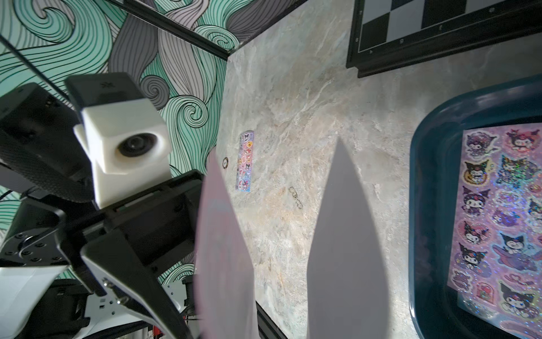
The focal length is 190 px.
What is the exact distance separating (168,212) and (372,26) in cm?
33.2

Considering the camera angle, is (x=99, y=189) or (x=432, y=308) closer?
(x=99, y=189)

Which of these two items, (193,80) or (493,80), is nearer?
(493,80)

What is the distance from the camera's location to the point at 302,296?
37.6 cm

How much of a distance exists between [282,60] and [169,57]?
1.545 feet

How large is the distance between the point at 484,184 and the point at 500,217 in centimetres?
3.2

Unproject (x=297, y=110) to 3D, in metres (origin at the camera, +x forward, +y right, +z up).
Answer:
(0.419, 0.048, 0.116)

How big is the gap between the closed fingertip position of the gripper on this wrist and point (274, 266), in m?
0.384

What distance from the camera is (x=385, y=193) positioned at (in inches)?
10.91

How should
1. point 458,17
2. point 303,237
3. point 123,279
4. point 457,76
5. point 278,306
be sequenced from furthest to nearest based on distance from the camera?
point 278,306 > point 303,237 > point 457,76 > point 458,17 > point 123,279

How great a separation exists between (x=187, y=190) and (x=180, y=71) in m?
0.712

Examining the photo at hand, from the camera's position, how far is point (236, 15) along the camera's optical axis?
0.583m

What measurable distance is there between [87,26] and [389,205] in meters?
0.884

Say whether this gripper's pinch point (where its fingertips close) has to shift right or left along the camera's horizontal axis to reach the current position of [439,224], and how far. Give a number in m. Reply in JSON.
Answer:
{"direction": "right", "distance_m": 0.190}

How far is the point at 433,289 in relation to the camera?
0.213m

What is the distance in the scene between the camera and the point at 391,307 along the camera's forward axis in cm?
26.2

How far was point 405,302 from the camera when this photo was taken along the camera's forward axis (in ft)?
0.823

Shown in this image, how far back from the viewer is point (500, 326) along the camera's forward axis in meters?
0.183

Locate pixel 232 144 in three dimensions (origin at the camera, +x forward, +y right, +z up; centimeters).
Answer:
(64.4, -14.5, 7.3)

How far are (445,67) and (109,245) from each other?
374 mm

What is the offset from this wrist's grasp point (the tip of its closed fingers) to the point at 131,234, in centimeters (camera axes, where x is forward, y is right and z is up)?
(4.3, -10.6, 0.5)

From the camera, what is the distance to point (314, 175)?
37.2cm

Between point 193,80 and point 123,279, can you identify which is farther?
point 193,80

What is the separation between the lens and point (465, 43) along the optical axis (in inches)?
8.58

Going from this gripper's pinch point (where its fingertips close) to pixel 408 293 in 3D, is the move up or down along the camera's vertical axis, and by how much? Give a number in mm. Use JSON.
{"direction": "down", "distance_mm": 104}

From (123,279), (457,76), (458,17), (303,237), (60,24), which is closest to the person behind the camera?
(123,279)

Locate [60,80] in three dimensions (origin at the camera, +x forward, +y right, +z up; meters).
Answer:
(0.542, -0.615, 0.231)
